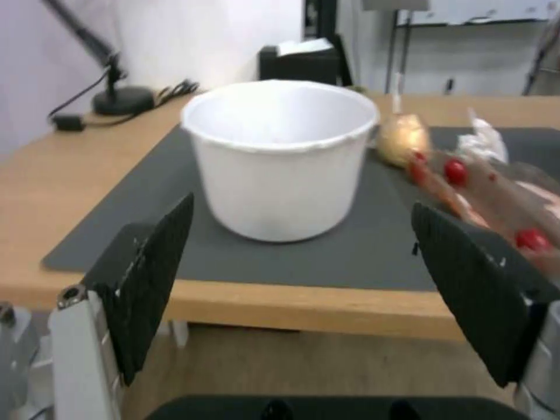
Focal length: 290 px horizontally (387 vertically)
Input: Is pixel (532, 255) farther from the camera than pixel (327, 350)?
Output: no
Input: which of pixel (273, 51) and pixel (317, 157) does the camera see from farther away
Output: pixel (273, 51)
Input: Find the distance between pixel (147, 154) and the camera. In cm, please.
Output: about 50.6 centimeters
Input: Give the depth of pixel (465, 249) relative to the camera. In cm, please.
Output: about 9.1 centimeters
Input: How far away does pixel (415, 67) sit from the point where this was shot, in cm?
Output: about 293.4 centimeters
